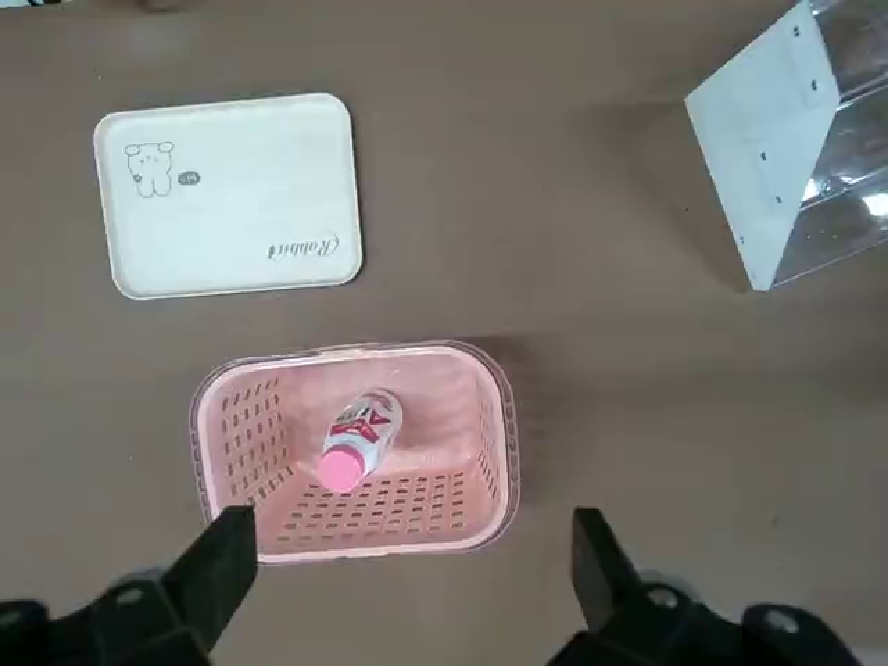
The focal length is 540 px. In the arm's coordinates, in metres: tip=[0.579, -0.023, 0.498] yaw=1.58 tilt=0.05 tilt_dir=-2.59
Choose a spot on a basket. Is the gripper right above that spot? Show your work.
Basket: pixel (376, 515)
Spot straight below the gripper: (457, 348)
Offset right in the picture ≈ -0.085 m
Offset up in the picture ≈ -0.169 m
Picture right, in the arm's axes = (cos(yaw), sin(yaw)) = (cos(1.58), sin(1.58)) = (-0.009, 1.000)
Picture up, in the arm's axes = (-sin(yaw), cos(yaw)) = (-1.000, -0.009)
Move = offset right × picture right + offset up × picture up = -0.085 × (-0.009, 1.000) + (-0.169) × (-1.000, -0.009) = (0.170, -0.083) m
Target = tip + move = (0.579, -0.023) + (0.170, -0.083) = (0.749, -0.106) m
Length of the move = √(0.170² + (-0.083)²) = 0.189 m
Lined up (within 0.02 m)? 0.189 ≥ 0.02, so no
